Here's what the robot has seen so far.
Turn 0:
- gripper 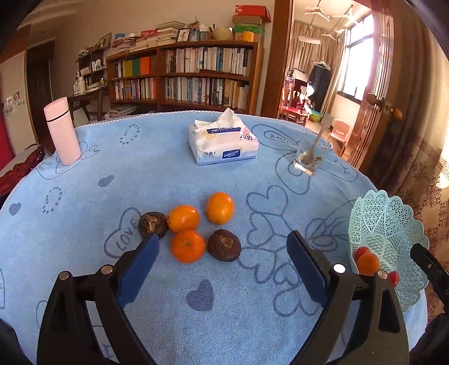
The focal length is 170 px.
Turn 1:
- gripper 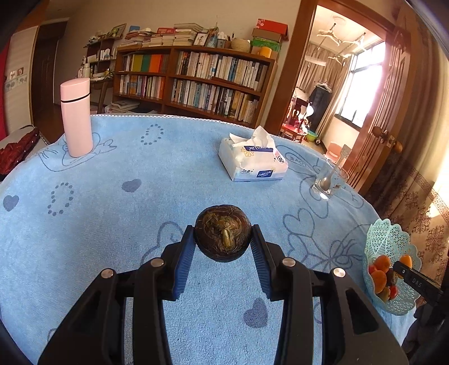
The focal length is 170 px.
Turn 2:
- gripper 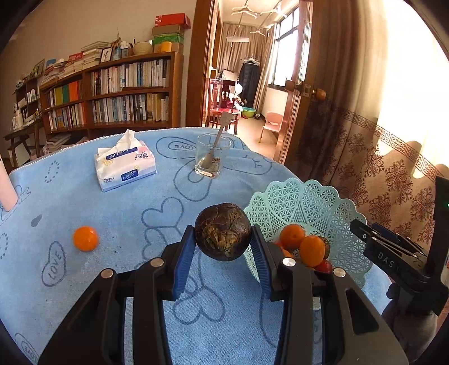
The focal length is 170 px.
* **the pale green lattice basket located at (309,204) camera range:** 0.281 metres.
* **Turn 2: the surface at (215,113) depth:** 2.682 metres.
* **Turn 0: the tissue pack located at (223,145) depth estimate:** 0.310 metres.
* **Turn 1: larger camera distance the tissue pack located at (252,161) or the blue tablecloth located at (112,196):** The tissue pack.
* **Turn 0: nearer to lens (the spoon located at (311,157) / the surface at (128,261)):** The surface at (128,261).
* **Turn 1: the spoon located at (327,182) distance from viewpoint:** 0.340 metres.
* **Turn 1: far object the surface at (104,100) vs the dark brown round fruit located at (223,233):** The surface at (104,100).
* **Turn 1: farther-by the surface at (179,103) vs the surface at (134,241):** 1.152 metres.
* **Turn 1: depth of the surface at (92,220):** 0.177 metres.
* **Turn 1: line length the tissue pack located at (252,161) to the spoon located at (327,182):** 0.188 metres.
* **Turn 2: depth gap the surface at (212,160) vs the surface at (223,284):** 0.151 metres.
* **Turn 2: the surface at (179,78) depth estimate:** 1.058 metres.
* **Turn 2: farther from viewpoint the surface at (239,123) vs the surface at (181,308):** The surface at (239,123).
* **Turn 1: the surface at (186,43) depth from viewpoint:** 0.980 metres.
